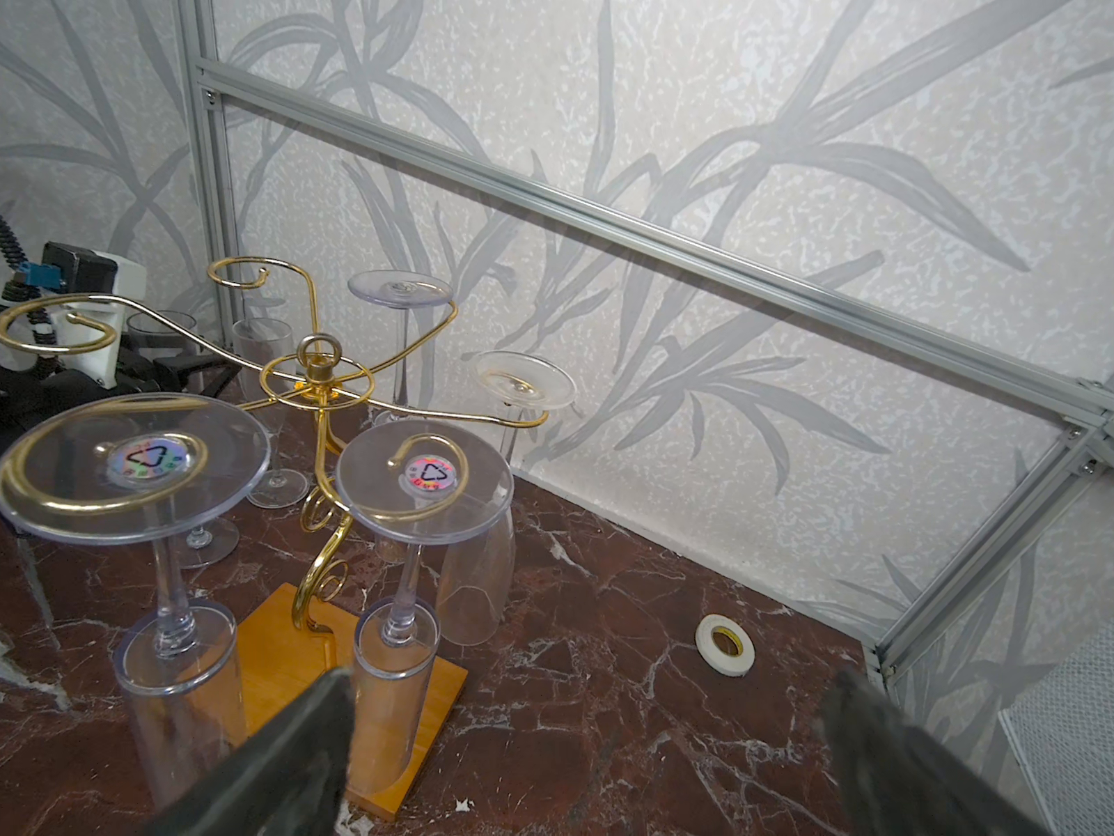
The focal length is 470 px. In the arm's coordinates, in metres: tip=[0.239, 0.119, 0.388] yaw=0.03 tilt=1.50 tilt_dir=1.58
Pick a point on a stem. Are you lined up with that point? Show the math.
Stem: at (399, 628)
Going straight down, the gripper lands: below the image
Gap right in the image ≈ -0.063 m
Gap up in the image ≈ 0.105 m
Image right, in the arm's axes = (cos(yaw), sin(yaw)) = (cos(0.03), sin(0.03)) = (1.000, 0.030)
Image up, in the arm's axes = (-sin(yaw), cos(yaw)) = (-0.030, 1.000)
Move = gap right × image right + gap up × image up = -0.063 × (1.000, 0.030) + 0.105 × (-0.030, 1.000) = (-0.066, 0.103) m
Goal = tip + move = (0.239, 0.119) + (-0.066, 0.103) = (0.173, 0.222) m
Length of the move = √((-0.066)² + 0.103²) = 0.122 m
Lined up (within 0.02 m)? 0.122 ≥ 0.02, so no
